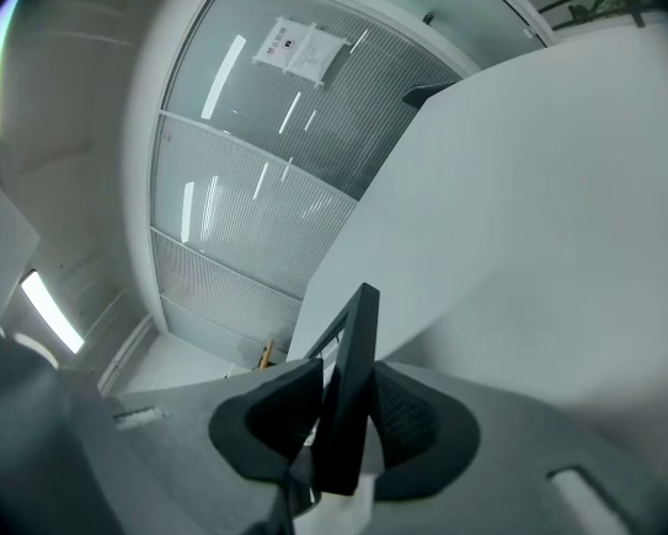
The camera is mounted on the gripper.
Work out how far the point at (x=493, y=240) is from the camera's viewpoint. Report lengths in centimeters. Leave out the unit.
14.2

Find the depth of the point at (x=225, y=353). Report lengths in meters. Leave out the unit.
2.877

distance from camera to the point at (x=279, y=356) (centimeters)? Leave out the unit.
273.6

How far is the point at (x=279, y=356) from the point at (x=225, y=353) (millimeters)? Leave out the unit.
1077

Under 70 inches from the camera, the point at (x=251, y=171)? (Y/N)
Y.

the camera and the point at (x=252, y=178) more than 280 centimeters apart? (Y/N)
N.

